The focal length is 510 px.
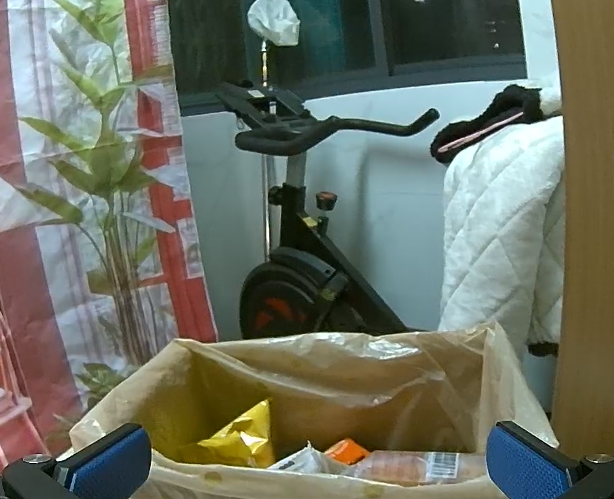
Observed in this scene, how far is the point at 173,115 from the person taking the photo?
3.839 ft

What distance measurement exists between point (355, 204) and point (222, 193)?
44.8 centimetres

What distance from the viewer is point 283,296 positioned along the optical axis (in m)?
1.446

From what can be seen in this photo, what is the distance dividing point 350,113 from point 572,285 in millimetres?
1084

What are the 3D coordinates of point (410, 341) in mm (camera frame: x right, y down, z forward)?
(90, 79, 437)

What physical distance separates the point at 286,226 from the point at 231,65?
0.787 metres

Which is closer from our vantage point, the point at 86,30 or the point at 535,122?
the point at 535,122

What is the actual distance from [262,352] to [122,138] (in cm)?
79.7

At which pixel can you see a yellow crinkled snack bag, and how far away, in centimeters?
(240, 438), 42.8 centimeters

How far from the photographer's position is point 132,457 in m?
0.106

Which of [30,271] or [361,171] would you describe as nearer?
[30,271]

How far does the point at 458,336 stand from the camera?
1.403ft

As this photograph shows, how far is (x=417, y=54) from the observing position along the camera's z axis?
1477mm

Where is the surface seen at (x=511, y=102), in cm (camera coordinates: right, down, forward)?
(39.1, -29.3, 92.0)

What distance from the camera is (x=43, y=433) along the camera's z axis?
38.63 inches

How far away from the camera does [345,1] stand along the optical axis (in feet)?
5.329

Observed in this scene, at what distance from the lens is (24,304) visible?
0.955 meters

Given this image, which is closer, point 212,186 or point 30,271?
point 30,271
